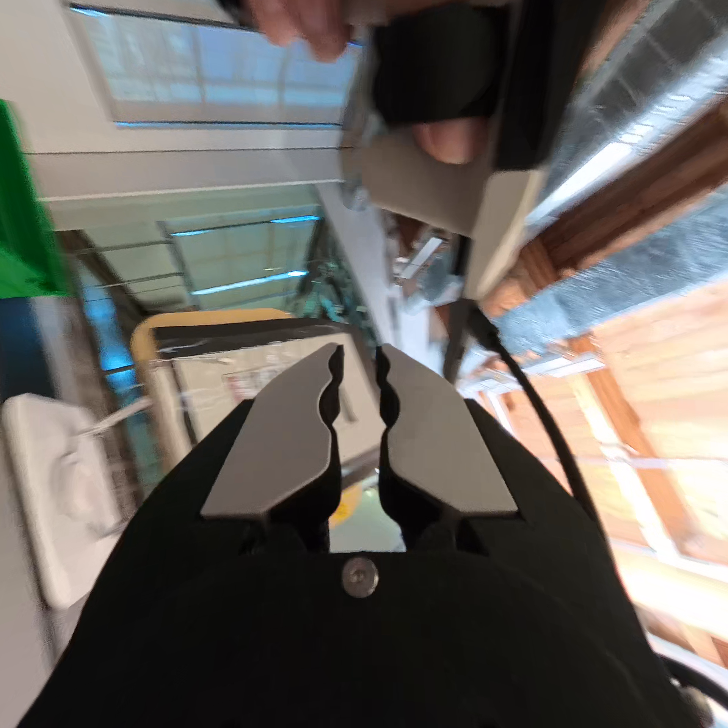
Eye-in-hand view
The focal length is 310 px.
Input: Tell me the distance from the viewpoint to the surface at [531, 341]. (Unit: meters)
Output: Maybe 2.130 meters.
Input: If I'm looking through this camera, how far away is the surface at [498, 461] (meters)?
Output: Looks like 0.075 meters.
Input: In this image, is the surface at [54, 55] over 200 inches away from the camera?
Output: no
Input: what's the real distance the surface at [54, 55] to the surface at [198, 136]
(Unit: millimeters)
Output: 950 millimeters
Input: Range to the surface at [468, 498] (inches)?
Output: Maybe 2.6 inches.
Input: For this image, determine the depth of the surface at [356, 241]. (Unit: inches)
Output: About 133.3 inches from the camera.
